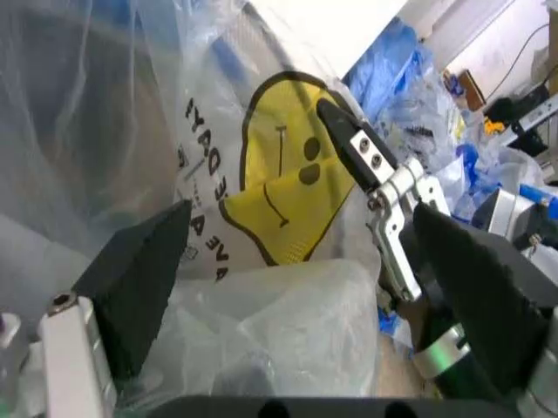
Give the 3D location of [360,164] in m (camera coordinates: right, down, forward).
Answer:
(0.052, -0.023, 0.177)

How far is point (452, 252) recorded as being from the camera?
101 mm

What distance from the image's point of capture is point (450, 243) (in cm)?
10.2

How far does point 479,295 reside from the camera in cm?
8.9

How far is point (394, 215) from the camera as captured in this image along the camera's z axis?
166 millimetres

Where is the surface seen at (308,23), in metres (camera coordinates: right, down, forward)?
(0.056, -0.258, 0.515)

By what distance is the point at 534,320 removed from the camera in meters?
0.072

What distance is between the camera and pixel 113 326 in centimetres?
7.5

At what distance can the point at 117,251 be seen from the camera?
8.7cm

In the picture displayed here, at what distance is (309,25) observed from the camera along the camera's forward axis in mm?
517

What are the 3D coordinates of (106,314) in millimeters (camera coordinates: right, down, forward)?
(-44, 20, 73)

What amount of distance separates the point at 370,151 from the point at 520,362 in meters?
0.118

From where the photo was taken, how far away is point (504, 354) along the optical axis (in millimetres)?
81
